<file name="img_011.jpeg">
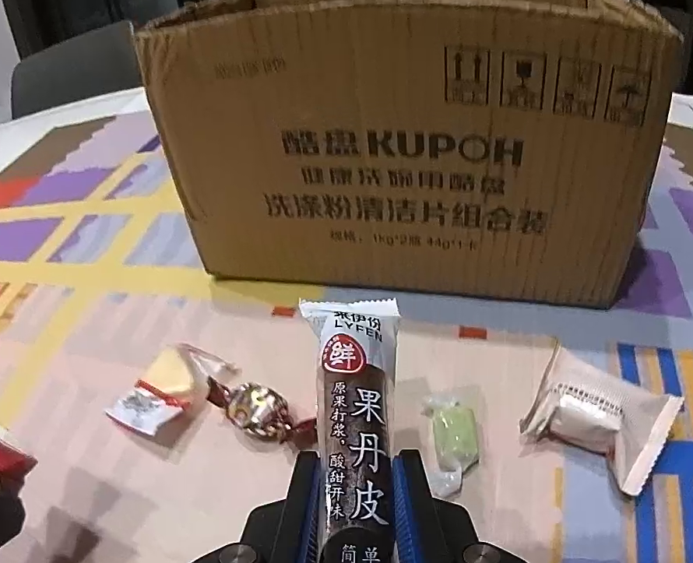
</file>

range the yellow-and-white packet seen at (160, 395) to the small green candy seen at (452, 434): 135 millimetres
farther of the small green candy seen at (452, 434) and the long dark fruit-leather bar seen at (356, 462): the small green candy
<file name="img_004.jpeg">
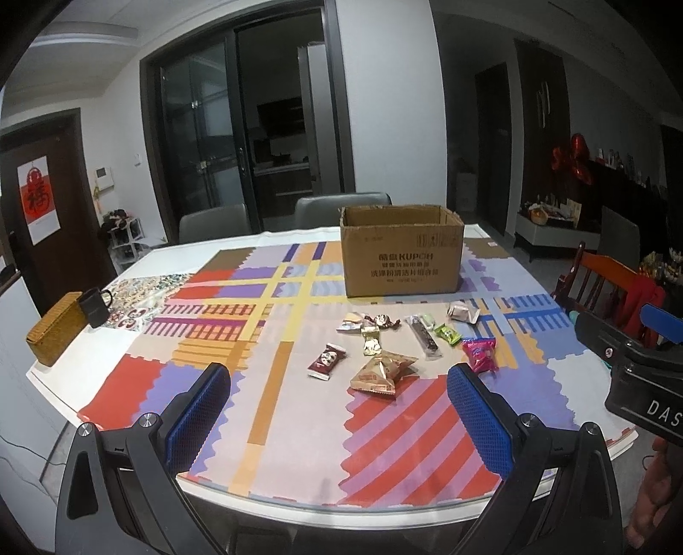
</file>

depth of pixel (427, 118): 1273 millimetres
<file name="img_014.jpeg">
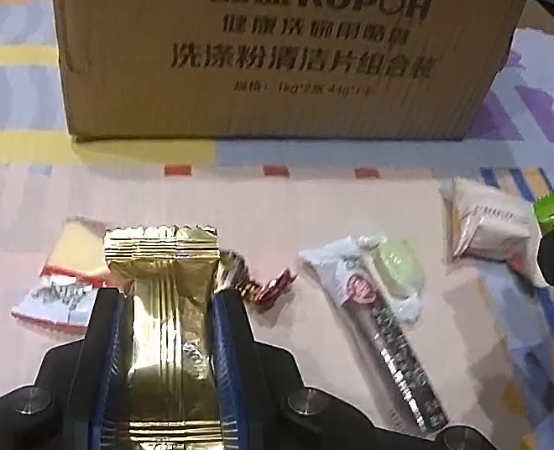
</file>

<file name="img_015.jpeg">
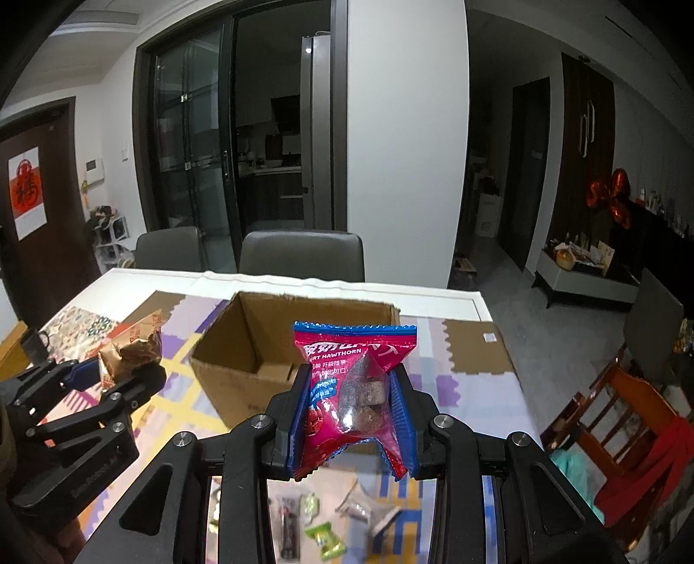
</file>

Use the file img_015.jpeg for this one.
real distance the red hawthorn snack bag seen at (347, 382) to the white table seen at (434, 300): 578 millimetres
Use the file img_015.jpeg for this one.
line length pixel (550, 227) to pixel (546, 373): 1343 millimetres
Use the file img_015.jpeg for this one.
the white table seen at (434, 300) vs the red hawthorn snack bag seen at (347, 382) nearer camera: the red hawthorn snack bag
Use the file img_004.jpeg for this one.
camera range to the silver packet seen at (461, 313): 428 millimetres
